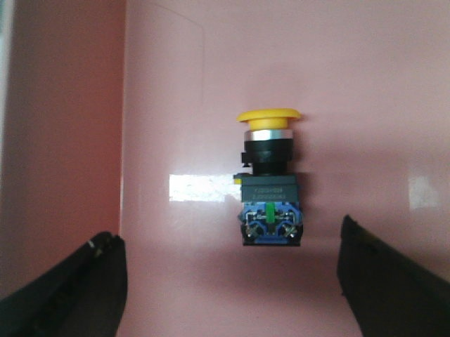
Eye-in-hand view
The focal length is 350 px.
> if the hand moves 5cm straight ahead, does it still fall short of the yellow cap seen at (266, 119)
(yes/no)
yes
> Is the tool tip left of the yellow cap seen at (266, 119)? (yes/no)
yes
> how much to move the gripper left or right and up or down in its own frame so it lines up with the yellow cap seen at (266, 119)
2.1cm to the right; 2.4cm up
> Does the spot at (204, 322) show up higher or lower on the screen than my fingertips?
lower
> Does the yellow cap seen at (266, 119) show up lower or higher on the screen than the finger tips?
higher
